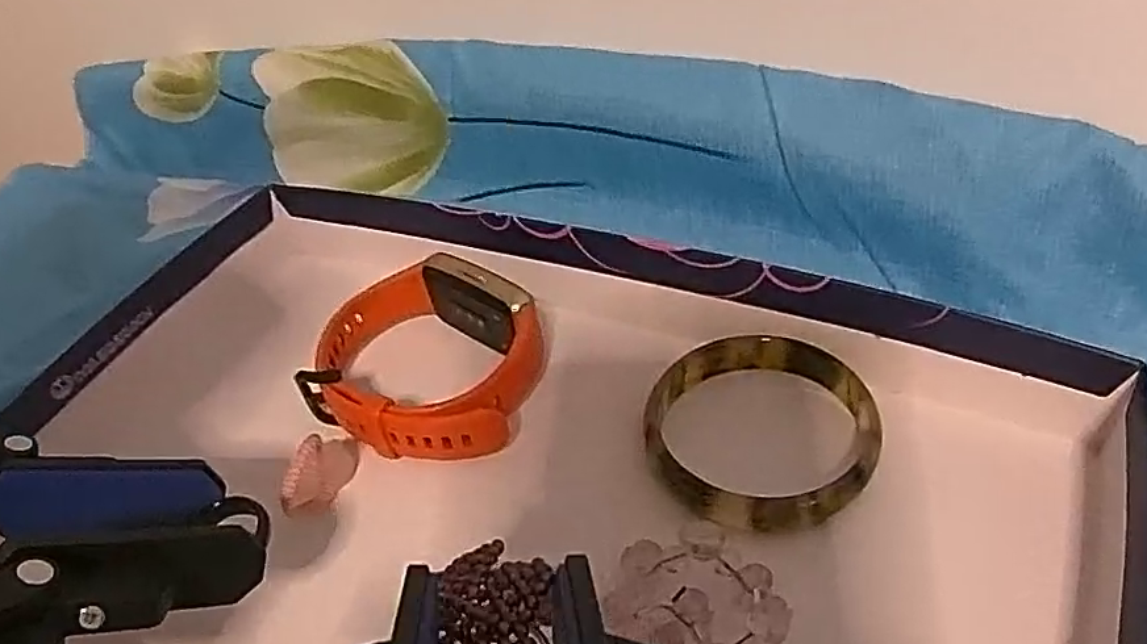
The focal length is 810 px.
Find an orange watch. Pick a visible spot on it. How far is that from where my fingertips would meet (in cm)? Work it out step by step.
Where the fingertips would meet: pixel (496, 612), depth ≈ 12.9 cm
Orange watch: pixel (467, 426), depth ≈ 20.5 cm
Ahead = object depth - fingertip depth = 20.5 - 12.9 = 7.6 cm
Right of the fingertips ≈ -0.7 cm
Down from the fingertips ≈ -2.7 cm
Total distance = √(ahead² + right² + down²) = √(7.6² + (-0.7)² + (-2.7)²) = 8.1 cm
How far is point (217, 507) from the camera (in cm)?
18.0
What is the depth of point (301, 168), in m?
0.405
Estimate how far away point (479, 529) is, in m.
0.198
